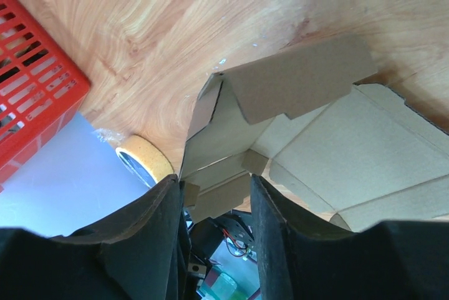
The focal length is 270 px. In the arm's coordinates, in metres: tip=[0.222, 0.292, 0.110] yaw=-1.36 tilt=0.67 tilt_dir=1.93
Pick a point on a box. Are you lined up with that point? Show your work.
Box: pixel (371, 165)
Going straight down, the gripper lands at: (290, 84)
Offset right in the image ~ 0.076 m
Offset up in the image ~ -0.039 m
Image right, in the arm's axes = (cos(yaw), sin(yaw)) = (cos(-1.36), sin(-1.36)) = (0.209, -0.978)
Image up, in the arm's axes = (-sin(yaw), cos(yaw)) = (0.978, 0.209)
Move = offset right * image right + offset up * image up = 0.076 * (0.209, -0.978) + (-0.039) * (0.978, 0.209) = (-0.022, -0.082) m
New position = tip + move = (0.222, 0.292) + (-0.022, -0.082) = (0.200, 0.210) m
Distance to move = sqrt((-0.022)**2 + (-0.082)**2) = 0.085 m
Lined up (within 0.02 m)? 0.085 >= 0.02, so no
